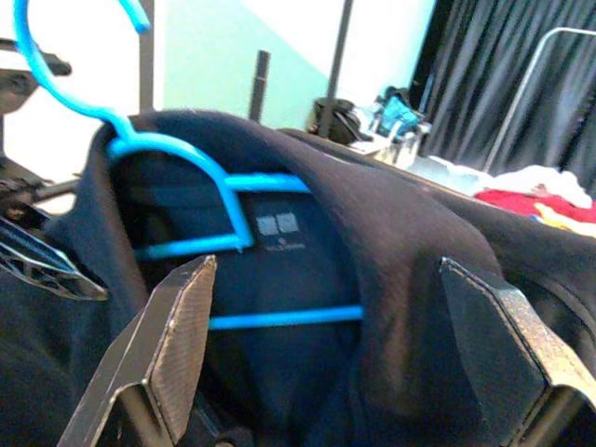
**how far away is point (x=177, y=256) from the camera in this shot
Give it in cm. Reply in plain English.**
It's roughly 18.5 cm from the lens.

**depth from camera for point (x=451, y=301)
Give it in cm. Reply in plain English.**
10.4 cm.

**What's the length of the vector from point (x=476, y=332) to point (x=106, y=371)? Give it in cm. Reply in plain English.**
Estimated: 8.1 cm.

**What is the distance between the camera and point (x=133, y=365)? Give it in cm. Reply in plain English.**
It's 6.9 cm away.

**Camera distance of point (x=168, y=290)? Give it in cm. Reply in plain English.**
It's roughly 8.8 cm from the lens.

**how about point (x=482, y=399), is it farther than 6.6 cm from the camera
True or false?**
True.

